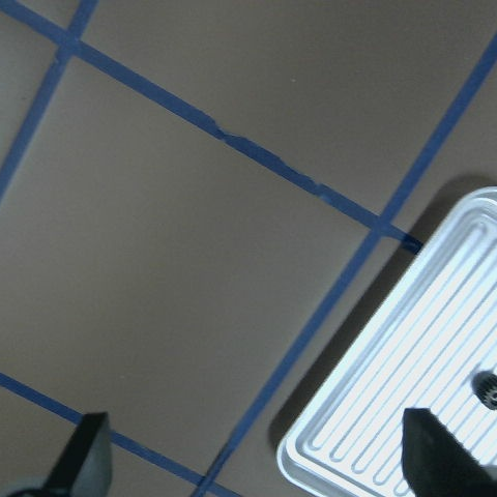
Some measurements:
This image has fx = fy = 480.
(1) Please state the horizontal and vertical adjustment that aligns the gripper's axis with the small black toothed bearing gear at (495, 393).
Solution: right 19.3 cm; down 6.7 cm
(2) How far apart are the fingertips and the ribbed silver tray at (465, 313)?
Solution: 24.6 cm
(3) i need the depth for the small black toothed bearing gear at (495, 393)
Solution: 35.3 cm
